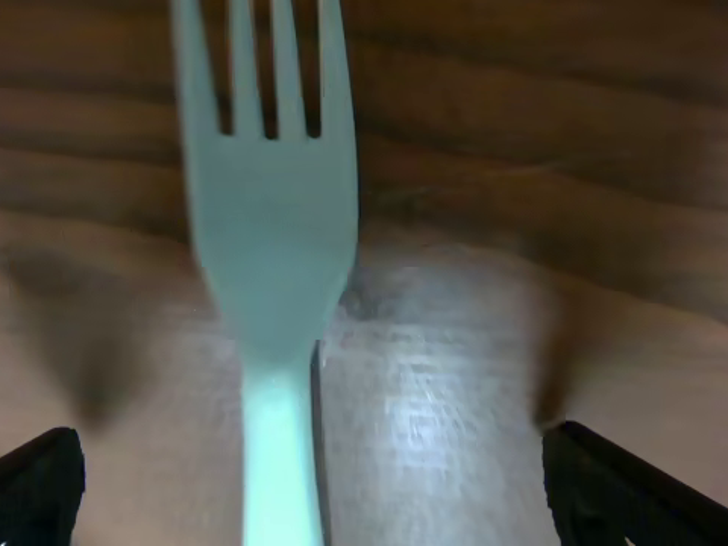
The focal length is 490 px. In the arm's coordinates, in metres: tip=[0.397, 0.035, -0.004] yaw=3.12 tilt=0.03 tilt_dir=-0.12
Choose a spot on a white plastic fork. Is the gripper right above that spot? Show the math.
White plastic fork: at (270, 187)
Going straight down, the gripper lands at: (323, 425)
Gap right in the image ≈ -0.009 m
Gap up in the image ≈ 0.051 m
Image right, in the arm's axes = (cos(yaw), sin(yaw)) = (cos(3.12), sin(3.12)) = (-1.000, 0.022)
Image up, in the arm's axes = (-sin(yaw), cos(yaw)) = (-0.022, -1.000)
Move = gap right × image right + gap up × image up = -0.009 × (-1.000, 0.022) + 0.051 × (-0.022, -1.000) = (0.008, -0.051) m
Goal = tip + move = (0.397, 0.035) + (0.008, -0.051) = (0.405, -0.016) m
Length of the move = √(0.008² + (-0.051)²) = 0.052 m
Lined up (within 0.02 m)? 0.052 ≥ 0.02, so no
